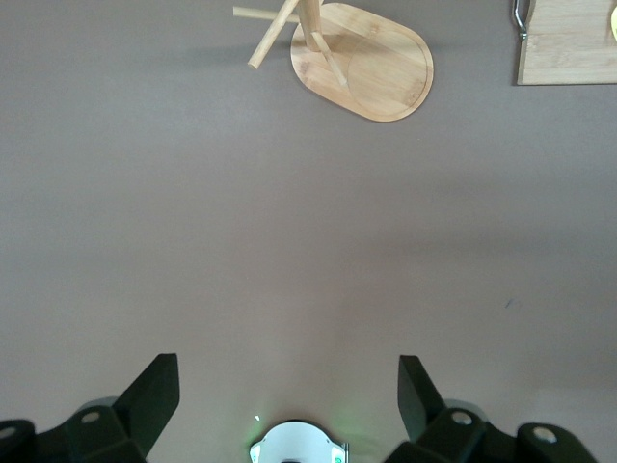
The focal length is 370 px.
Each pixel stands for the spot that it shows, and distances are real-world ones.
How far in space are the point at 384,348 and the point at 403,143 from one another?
0.366 m

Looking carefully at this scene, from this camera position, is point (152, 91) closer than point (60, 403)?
Yes

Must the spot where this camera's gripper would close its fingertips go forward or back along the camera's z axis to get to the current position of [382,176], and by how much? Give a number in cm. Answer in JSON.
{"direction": "forward", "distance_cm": 44.2}

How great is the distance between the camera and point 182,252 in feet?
2.150

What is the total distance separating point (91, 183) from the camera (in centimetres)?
63.2

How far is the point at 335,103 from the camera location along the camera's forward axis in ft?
1.909

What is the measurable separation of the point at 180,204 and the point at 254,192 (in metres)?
0.128

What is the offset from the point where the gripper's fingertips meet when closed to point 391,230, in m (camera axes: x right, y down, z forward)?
(0.145, -0.072, 0.464)

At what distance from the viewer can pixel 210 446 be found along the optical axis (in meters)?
0.761

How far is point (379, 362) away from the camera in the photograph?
69.2 cm

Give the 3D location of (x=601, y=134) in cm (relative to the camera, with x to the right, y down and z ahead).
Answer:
(44.8, -15.7, 57.4)

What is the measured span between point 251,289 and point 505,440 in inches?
23.18

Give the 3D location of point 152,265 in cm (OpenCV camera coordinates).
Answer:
(-28.3, 5.4, 66.4)

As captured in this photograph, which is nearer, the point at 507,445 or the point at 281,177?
the point at 507,445

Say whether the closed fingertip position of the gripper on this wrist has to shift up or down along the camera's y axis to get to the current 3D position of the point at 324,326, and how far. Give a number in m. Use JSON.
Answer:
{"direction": "down", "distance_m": 0.103}

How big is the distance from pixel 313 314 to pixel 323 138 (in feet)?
1.011

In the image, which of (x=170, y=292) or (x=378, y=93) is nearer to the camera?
(x=378, y=93)

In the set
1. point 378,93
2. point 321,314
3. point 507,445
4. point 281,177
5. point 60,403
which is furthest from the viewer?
point 60,403

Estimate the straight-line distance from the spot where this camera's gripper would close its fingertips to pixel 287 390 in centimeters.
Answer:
60.2

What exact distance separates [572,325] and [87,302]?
879 millimetres

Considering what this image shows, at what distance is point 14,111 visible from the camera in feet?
1.991

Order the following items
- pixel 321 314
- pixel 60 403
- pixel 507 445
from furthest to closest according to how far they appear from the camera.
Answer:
pixel 60 403 → pixel 321 314 → pixel 507 445

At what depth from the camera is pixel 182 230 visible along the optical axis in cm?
64.5

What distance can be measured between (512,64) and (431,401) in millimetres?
598

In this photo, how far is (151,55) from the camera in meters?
0.576

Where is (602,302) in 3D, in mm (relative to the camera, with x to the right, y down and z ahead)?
(503, 116, 642)

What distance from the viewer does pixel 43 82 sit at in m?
0.594
